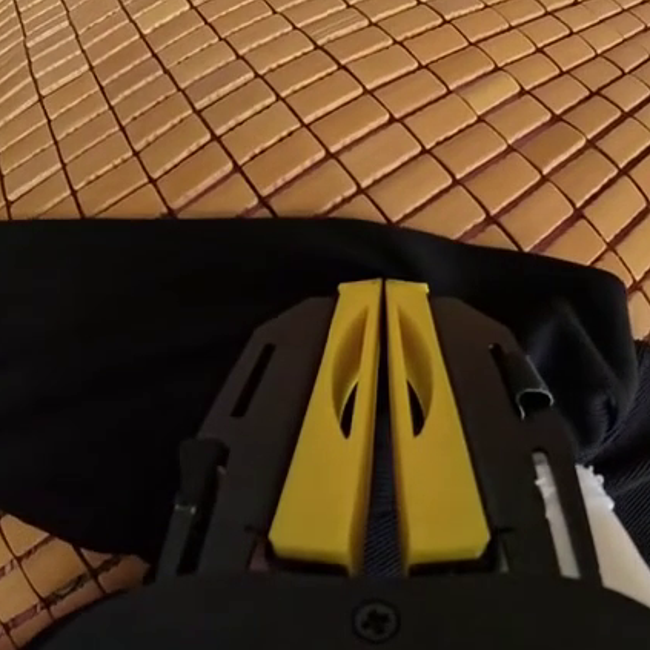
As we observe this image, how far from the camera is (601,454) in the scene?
6.44 inches

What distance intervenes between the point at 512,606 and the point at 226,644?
3.6 cm

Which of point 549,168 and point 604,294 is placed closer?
point 604,294

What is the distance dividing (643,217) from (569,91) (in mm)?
96

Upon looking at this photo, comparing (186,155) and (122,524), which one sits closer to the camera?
(122,524)

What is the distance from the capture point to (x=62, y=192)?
22.4 centimetres

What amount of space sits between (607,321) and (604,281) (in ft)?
0.06

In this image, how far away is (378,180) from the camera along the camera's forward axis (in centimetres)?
21.3

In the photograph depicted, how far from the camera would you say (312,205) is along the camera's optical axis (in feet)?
0.69

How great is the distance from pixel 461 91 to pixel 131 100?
0.680ft

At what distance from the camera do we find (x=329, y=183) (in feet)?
0.70

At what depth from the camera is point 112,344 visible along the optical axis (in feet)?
0.63

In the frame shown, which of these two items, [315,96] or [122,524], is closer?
[122,524]

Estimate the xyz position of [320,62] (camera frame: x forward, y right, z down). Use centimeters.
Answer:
(23.4, -0.6, -16.0)

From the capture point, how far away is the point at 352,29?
0.24 m

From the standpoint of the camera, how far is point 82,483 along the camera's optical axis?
18.0 cm

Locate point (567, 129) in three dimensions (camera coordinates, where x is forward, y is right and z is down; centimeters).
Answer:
(21.2, 14.3, -11.4)

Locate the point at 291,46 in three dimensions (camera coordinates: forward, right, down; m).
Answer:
(0.239, -0.026, -0.175)

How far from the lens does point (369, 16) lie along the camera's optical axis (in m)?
0.24

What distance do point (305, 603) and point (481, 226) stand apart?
19.3 cm

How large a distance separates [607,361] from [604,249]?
75 millimetres
